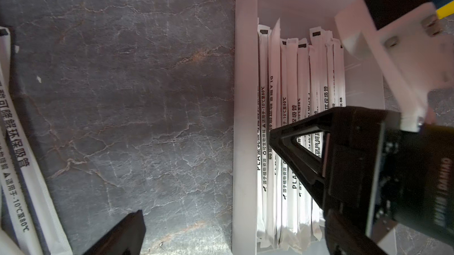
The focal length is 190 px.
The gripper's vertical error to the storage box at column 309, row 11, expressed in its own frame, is 8.7 centimetres up.
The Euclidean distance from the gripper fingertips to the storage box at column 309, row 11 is 27.4 centimetres.
